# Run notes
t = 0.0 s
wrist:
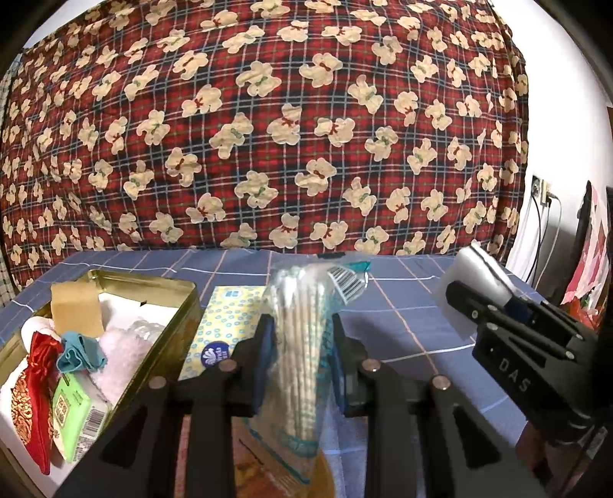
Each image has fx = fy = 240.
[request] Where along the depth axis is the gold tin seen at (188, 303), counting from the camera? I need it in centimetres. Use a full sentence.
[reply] In camera coordinates, the gold tin seen at (188, 303) has a depth of 20.7 cm.
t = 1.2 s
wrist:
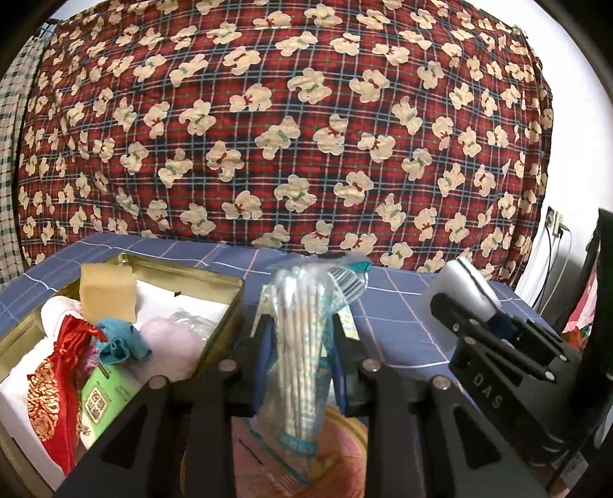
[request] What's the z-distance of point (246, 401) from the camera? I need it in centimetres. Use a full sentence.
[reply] Seen from the camera, point (246, 401) lies at a depth of 6.3 cm.
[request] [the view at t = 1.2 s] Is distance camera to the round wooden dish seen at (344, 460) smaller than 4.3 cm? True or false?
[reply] false
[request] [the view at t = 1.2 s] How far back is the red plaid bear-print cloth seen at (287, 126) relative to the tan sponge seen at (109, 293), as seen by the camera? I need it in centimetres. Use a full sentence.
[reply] The extra depth of the red plaid bear-print cloth seen at (287, 126) over the tan sponge seen at (109, 293) is 19.1 cm.
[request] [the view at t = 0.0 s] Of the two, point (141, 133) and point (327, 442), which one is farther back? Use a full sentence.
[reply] Of point (141, 133) and point (327, 442), the one sitting further away is point (141, 133).
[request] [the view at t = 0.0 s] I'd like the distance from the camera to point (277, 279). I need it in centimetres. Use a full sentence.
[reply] From the look of it, point (277, 279) is 12.1 cm from the camera.
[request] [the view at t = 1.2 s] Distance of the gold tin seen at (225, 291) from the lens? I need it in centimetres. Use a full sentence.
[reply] The distance between the camera and the gold tin seen at (225, 291) comes out to 25.9 cm.
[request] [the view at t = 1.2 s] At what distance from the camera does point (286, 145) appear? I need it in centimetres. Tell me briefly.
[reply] The depth of point (286, 145) is 37.5 cm.
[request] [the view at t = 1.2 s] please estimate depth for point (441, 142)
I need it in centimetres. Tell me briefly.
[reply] Looking through the camera, point (441, 142) is about 37.9 cm away.
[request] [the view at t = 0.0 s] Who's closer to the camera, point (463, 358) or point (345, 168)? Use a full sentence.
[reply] The nearer to the camera, of point (463, 358) and point (345, 168), is point (463, 358).
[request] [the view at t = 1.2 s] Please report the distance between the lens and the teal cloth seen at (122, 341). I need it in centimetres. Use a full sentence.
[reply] The range from the camera to the teal cloth seen at (122, 341) is 11.0 cm.
